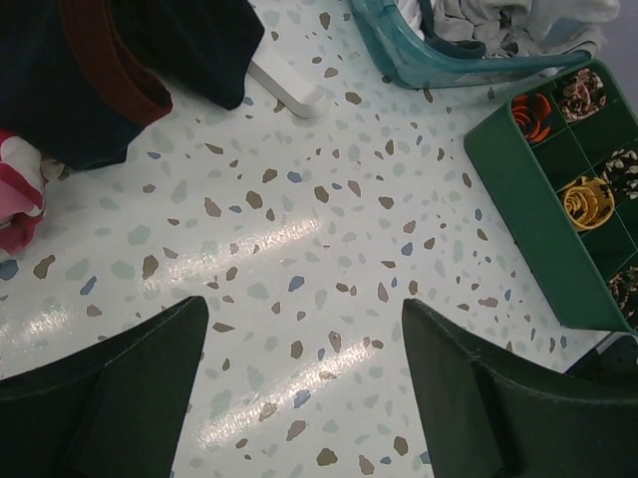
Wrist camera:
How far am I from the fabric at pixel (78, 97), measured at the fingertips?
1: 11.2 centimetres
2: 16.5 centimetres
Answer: 2: 16.5 centimetres
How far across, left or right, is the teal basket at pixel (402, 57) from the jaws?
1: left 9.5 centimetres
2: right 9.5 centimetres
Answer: 2: right 9.5 centimetres
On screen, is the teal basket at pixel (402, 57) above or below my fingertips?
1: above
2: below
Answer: 1: above
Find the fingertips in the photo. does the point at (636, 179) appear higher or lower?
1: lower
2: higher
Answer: 2: higher
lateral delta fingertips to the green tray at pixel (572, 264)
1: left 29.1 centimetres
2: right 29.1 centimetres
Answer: 2: right 29.1 centimetres
